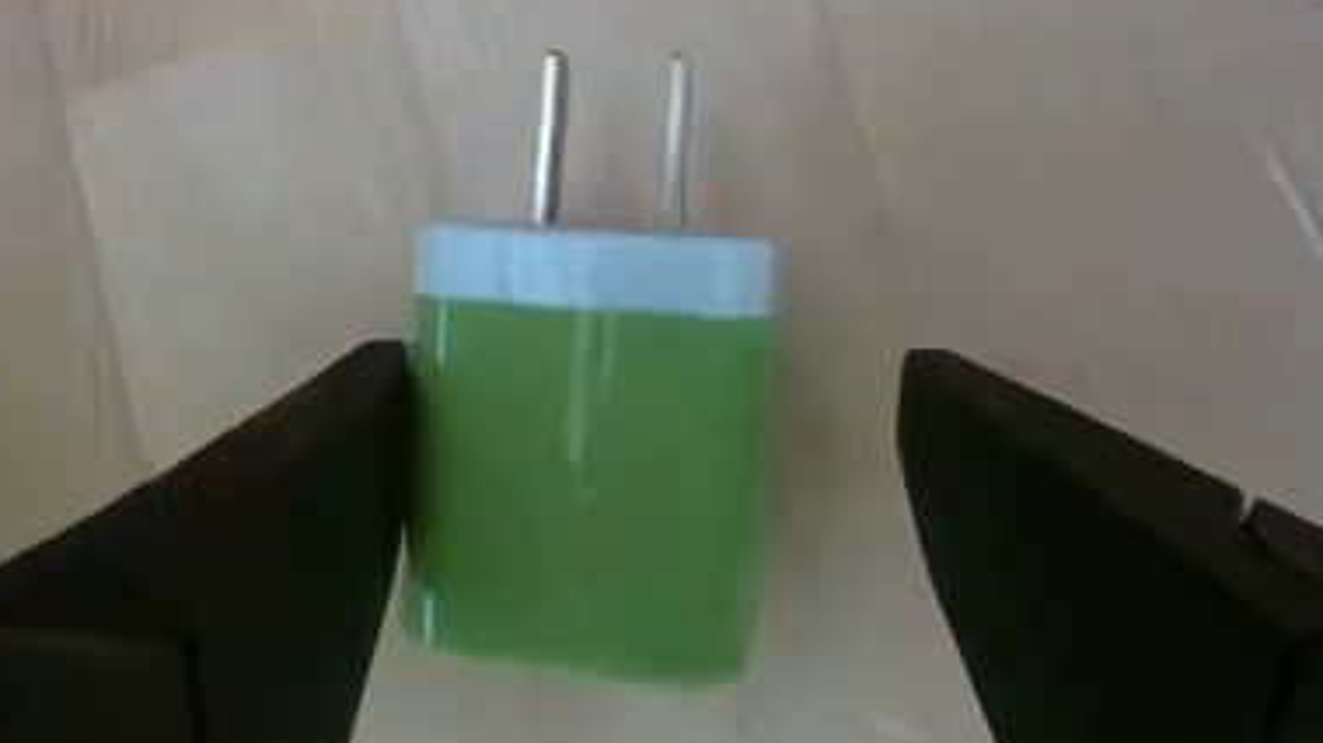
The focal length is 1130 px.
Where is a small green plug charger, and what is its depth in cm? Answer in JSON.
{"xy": [591, 483], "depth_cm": 9.7}
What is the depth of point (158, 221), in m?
0.139
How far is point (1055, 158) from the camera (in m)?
0.113
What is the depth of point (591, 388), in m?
0.097
